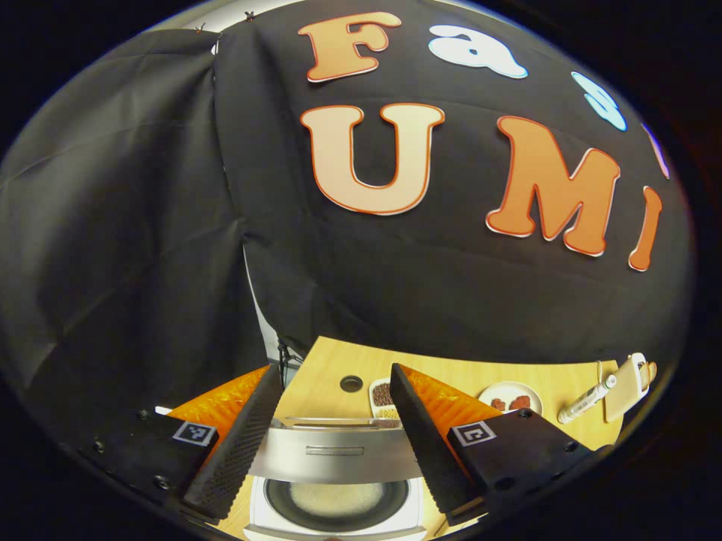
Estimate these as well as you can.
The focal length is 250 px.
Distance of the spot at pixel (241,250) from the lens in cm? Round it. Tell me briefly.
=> 77 centimetres, roughly.
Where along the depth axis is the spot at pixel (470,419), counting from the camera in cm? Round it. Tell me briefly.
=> Depth: 8 centimetres.
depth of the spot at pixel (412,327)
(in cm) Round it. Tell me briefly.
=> 72 centimetres.
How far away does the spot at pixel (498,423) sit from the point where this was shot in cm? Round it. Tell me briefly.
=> Roughly 7 centimetres.
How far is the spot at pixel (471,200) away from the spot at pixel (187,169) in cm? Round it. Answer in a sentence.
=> It comes to 74 centimetres.
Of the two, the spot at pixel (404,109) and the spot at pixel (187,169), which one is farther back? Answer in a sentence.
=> The spot at pixel (187,169) sits farther back.
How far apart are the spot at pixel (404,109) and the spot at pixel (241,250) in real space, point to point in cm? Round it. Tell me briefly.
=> Looks like 71 centimetres.
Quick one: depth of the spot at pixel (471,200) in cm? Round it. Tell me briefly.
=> 48 centimetres from the camera.
